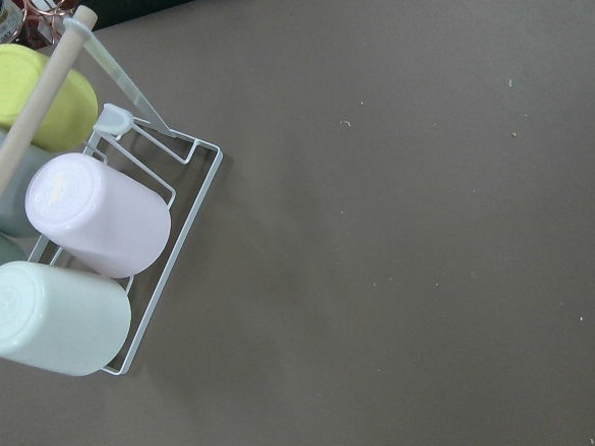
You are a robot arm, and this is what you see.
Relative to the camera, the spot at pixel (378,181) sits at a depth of 452 millimetres.
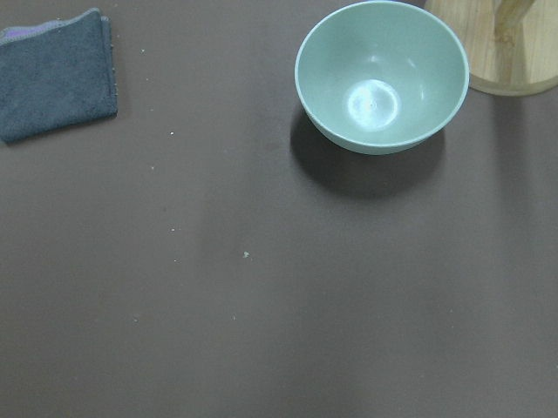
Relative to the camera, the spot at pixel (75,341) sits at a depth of 337 millimetres.
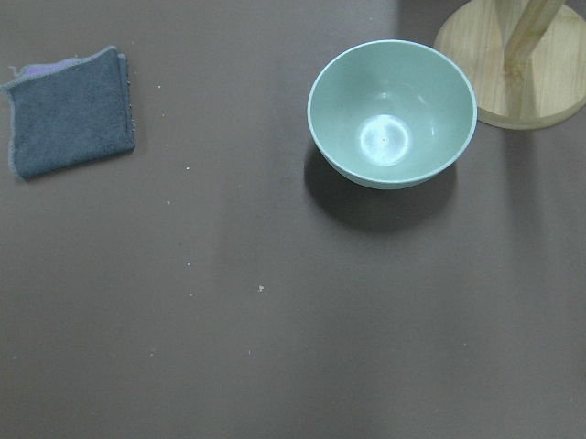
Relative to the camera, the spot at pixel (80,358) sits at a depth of 362 millimetres.
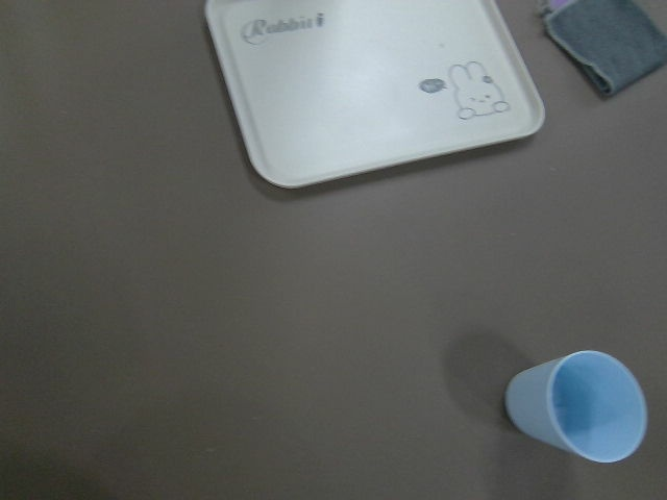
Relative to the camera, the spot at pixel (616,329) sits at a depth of 450 millimetres.
